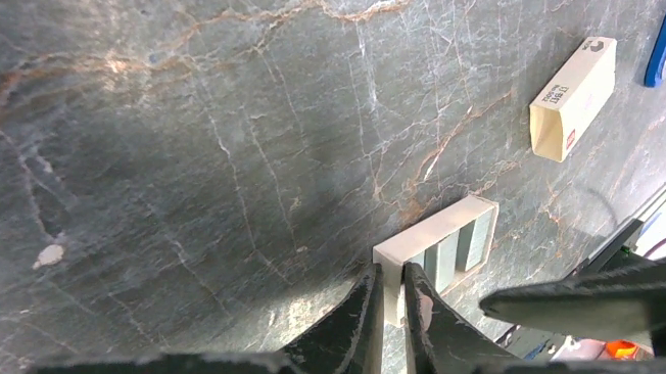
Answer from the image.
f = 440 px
can see the cream box: yes
